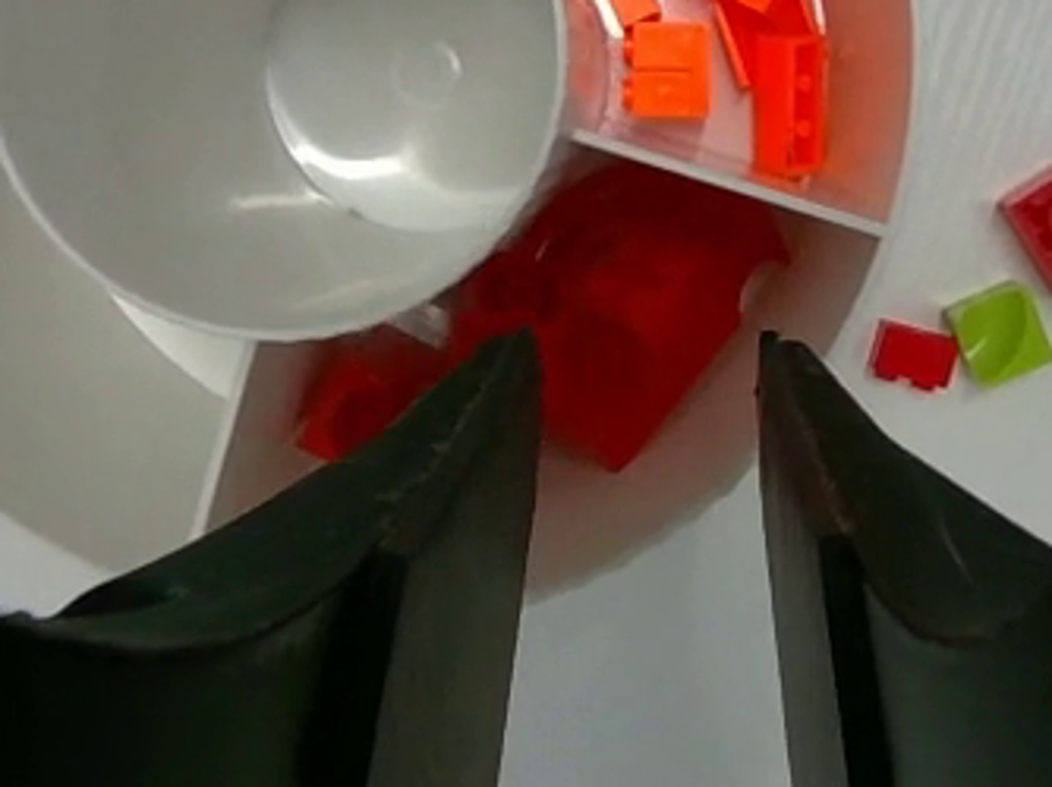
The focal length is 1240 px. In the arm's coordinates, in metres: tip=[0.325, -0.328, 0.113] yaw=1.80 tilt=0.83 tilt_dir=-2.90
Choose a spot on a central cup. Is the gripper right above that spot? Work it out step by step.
Central cup: at (278, 29)
Where the gripper would land: (657, 320)
Gap right in the image ≈ -0.067 m
Gap up in the image ≈ 0.048 m
Image right, in the arm's axes = (cos(yaw), sin(yaw)) = (cos(1.80), sin(1.80)) = (-0.227, 0.974)
Image up, in the arm's axes = (-sin(yaw), cos(yaw)) = (-0.974, -0.227)
Move = gap right × image right + gap up × image up = -0.067 × (-0.227, 0.974) + 0.048 × (-0.974, -0.227) = (-0.032, -0.076) m
New position = tip + move = (0.325, -0.328) + (-0.032, -0.076) = (0.293, -0.404) m
Length of the move = √((-0.032)² + (-0.076)²) = 0.082 m
Lined up (within 0.02 m)? 0.082 ≥ 0.02, so no
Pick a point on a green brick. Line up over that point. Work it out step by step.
Green brick: at (996, 322)
Where the gripper would land: (657, 320)
Gap right in the image ≈ 0.066 m
Gap up in the image ≈ -0.007 m
Image right, in the arm's axes = (cos(yaw), sin(yaw)) = (cos(1.80), sin(1.80)) = (-0.227, 0.974)
Image up, in the arm's axes = (-sin(yaw), cos(yaw)) = (-0.974, -0.227)
Move = gap right × image right + gap up × image up = 0.066 × (-0.227, 0.974) + (-0.007) × (-0.974, -0.227) = (-0.008, 0.066) m
New position = tip + move = (0.325, -0.328) + (-0.008, 0.066) = (0.317, -0.262) m
Length of the move = √((-0.008)² + 0.066²) = 0.066 m
Lined up to begin with (within 0.02 m)? 0.066 ≥ 0.02, so no
